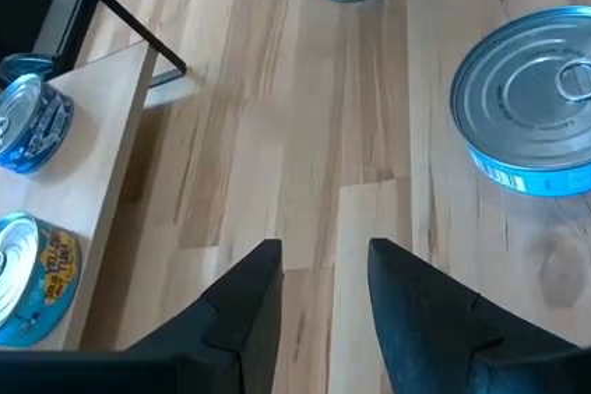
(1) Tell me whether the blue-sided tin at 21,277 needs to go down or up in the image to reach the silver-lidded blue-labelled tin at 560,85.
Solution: Up.
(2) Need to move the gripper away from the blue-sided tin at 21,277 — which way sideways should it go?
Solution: Right.
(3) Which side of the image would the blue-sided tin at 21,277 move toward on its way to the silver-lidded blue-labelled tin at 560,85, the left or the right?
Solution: Right.
